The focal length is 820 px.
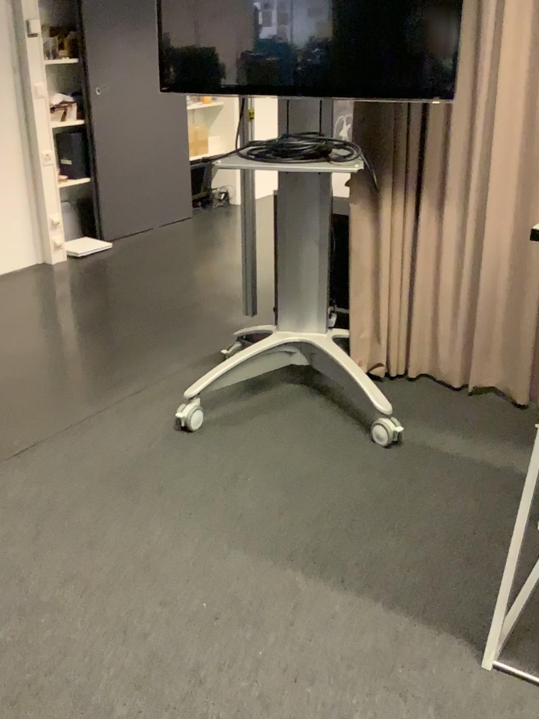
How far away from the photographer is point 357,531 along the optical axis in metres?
2.55

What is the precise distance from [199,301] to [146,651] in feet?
9.09

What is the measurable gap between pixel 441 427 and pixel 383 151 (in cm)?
113

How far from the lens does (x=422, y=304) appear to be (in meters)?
3.49

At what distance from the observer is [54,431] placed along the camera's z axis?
3.19 metres

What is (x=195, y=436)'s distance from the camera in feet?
10.3

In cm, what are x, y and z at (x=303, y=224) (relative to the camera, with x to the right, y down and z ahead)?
(14, -54, 329)

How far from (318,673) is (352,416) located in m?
1.44

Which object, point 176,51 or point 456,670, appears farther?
point 176,51

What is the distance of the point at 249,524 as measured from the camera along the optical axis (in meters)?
2.60

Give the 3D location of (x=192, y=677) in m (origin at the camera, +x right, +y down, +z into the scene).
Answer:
(-0.19, 0.77, 1.99)

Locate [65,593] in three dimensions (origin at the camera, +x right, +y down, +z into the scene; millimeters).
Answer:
(-569, 651, 2289)

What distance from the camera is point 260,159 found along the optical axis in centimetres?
293

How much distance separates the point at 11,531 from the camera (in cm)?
257

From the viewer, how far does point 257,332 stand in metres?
3.99

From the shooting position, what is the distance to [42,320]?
442 centimetres

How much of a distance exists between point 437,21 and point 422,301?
1.14 m

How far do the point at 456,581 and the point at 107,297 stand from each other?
302 centimetres

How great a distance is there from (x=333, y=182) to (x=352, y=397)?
2.90 ft
